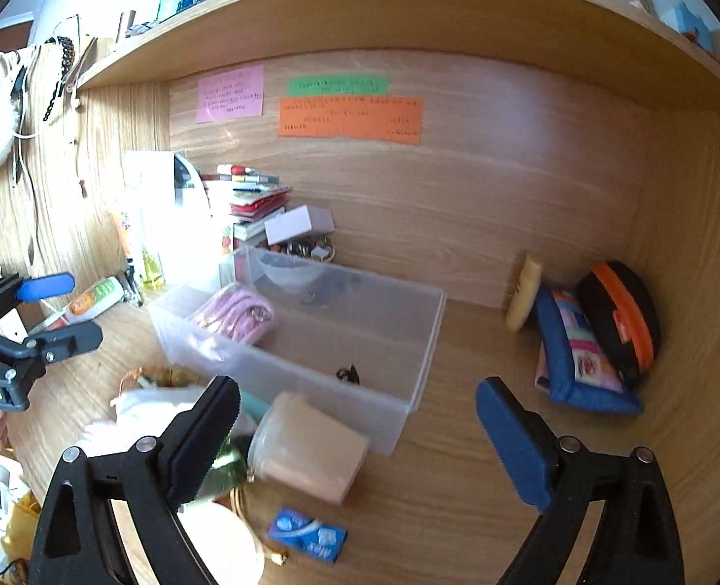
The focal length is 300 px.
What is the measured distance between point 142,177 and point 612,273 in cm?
62.8

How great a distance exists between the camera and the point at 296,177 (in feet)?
1.42

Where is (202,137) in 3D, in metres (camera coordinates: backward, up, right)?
(-0.441, 0.280, -0.281)

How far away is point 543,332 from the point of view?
0.30m

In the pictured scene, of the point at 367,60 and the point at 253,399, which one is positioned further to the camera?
the point at 367,60

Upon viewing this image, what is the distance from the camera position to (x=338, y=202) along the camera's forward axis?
1.410 ft

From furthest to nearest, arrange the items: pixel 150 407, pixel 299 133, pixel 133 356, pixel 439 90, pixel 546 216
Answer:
1. pixel 299 133
2. pixel 546 216
3. pixel 439 90
4. pixel 133 356
5. pixel 150 407

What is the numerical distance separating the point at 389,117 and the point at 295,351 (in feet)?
1.03

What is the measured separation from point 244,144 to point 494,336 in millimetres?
473

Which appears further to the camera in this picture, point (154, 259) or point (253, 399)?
point (154, 259)

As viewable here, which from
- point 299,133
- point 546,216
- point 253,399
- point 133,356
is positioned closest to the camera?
point 253,399

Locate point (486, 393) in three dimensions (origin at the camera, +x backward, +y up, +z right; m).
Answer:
(-0.098, -0.036, 0.045)

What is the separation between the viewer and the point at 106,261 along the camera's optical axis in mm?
397

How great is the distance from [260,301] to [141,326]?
18.3cm

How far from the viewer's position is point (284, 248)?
406 millimetres

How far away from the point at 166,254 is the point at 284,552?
0.44m

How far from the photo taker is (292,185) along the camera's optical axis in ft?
1.44

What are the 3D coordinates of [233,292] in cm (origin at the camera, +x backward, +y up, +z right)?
(-34.3, 0.0, -15.1)

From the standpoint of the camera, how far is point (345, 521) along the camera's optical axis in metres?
0.17

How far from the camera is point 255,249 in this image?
373 mm

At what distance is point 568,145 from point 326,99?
327 mm

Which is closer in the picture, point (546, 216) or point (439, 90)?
point (439, 90)

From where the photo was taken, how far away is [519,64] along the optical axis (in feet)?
0.84
